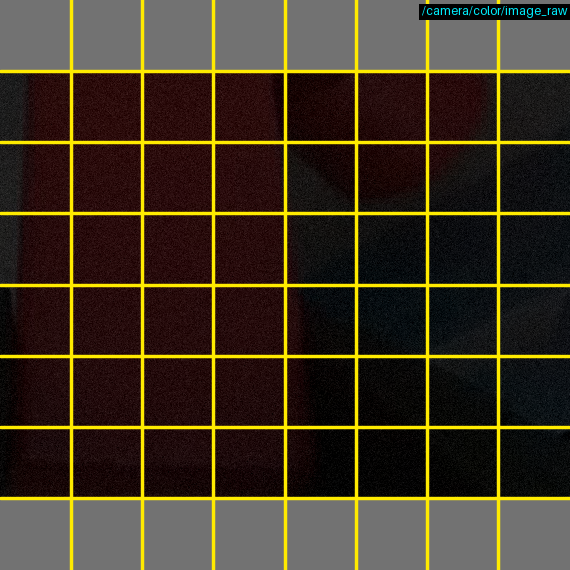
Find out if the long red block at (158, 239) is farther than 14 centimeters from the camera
No.
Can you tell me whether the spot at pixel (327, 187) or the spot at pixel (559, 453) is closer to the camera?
spot at pixel (559, 453)
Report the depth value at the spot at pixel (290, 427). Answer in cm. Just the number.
9.3
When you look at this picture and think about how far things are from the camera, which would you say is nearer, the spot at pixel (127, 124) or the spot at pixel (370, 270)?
spot at pixel (127, 124)
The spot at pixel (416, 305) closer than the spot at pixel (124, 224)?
No.
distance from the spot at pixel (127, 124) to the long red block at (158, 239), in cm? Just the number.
1.4
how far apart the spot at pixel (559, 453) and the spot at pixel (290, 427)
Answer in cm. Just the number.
2.6
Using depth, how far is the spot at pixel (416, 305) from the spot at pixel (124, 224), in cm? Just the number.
12.8
